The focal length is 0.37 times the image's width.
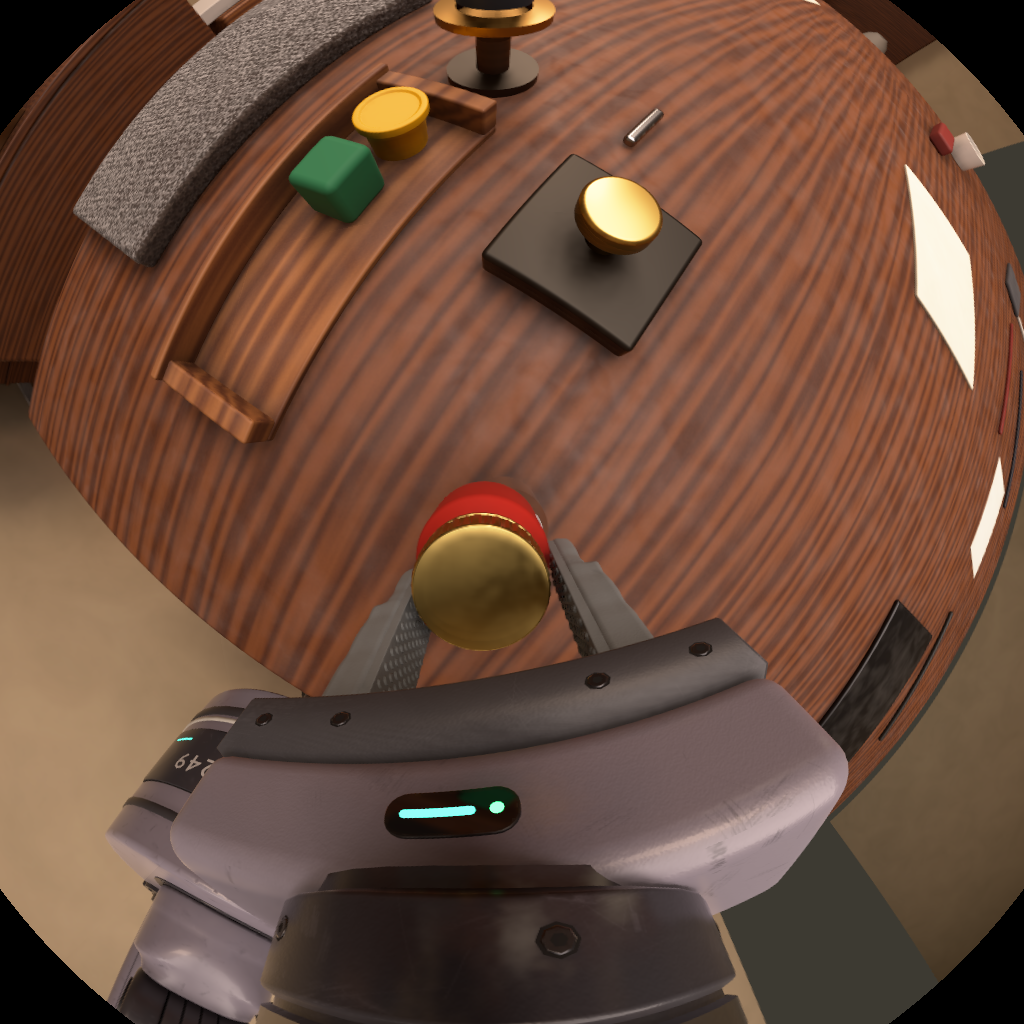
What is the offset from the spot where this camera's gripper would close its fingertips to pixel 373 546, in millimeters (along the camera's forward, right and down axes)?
(117, -103, -3)

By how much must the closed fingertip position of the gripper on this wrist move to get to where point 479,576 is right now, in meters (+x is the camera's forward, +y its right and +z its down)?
(-0.050, -0.001, -0.009)

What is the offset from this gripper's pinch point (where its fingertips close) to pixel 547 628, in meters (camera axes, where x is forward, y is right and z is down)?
(0.141, 0.042, 0.071)

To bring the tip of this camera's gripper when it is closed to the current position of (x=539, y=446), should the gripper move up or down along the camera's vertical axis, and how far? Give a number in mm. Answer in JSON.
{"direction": "up", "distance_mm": 81}

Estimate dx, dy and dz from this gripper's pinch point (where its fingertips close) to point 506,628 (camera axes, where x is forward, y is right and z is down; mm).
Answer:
(-45, 9, 12)

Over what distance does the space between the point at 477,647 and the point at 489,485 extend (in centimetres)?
8.0

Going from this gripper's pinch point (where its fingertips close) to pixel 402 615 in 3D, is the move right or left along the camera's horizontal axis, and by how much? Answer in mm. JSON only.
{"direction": "left", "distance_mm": 29}

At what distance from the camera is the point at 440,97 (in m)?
0.17

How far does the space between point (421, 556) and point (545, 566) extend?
1.72 inches

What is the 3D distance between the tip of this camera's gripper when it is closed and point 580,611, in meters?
0.08

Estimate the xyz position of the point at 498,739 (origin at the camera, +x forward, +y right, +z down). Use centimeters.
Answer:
(5.4, -0.2, 3.6)

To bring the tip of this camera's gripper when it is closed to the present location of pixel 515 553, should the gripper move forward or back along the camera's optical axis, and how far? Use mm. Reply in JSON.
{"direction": "back", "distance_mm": 51}

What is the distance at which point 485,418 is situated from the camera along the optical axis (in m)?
0.28

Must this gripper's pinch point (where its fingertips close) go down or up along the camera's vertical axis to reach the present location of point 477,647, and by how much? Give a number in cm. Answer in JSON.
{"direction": "down", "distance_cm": 2.0}

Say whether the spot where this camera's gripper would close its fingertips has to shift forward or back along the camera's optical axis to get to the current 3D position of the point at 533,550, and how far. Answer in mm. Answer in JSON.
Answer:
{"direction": "back", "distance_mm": 51}

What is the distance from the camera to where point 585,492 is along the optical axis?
299mm

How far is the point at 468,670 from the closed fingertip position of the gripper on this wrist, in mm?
189

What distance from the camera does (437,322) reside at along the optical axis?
0.26 metres

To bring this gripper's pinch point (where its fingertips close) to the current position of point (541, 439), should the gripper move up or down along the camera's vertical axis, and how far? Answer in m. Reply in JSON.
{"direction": "up", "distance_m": 0.087}

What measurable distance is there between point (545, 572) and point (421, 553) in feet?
0.14
